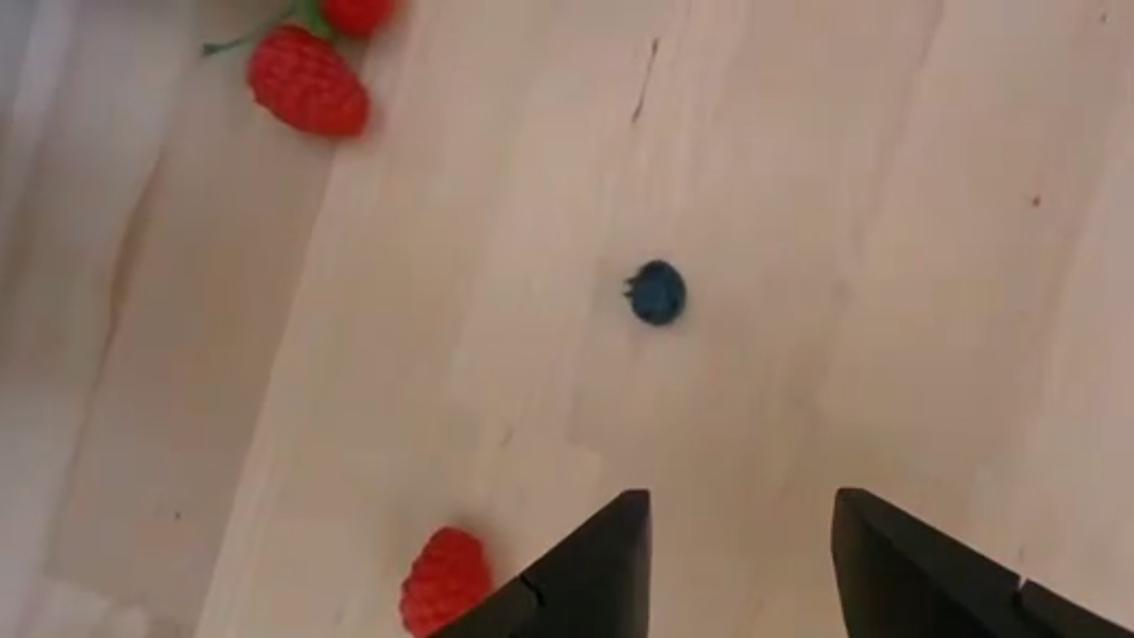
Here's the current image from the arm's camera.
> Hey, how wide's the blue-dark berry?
Best guess: 15 millimetres.
